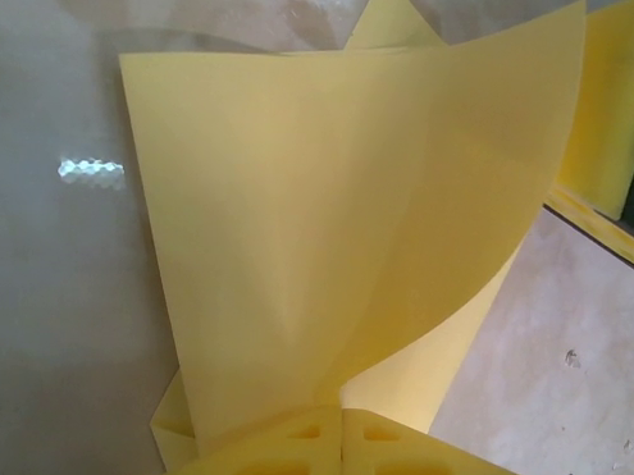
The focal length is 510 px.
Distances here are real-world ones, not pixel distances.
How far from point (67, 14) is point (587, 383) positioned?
0.191 meters

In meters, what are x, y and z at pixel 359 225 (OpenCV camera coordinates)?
(0.009, -0.002, 0.106)

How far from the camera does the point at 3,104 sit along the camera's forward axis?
6.9 centimetres

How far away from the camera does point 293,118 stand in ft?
0.305

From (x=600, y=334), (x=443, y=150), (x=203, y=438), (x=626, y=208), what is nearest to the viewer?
(x=626, y=208)

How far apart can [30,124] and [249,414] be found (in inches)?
2.42

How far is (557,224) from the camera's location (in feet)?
0.491

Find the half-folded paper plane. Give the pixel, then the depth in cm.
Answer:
[347, 195], 10.2 cm

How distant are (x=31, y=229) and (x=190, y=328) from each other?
0.029 m

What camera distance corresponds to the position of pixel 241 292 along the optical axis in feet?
0.302

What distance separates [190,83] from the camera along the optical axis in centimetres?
8.2

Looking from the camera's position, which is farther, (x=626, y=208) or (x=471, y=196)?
(x=471, y=196)

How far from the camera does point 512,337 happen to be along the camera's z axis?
146mm

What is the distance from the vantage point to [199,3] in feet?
0.265

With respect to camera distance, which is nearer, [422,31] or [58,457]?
[58,457]

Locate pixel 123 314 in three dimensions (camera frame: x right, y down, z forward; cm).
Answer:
(-3.1, 1.2, 8.2)

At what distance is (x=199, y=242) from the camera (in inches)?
3.40
